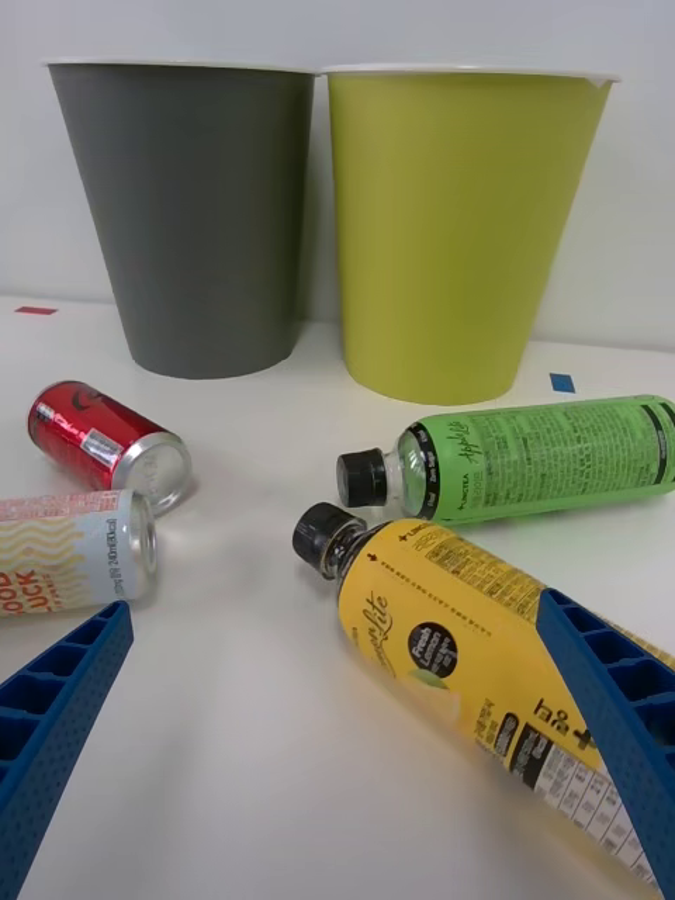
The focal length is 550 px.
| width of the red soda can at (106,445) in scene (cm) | 4.9 |
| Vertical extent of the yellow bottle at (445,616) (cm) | 6.4 |
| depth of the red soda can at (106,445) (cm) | 30.7 |
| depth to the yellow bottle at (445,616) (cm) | 19.6 |
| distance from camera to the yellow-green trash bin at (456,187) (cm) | 35.3 |
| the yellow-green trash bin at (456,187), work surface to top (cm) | 22.5 |
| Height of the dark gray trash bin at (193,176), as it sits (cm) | 22.4 |
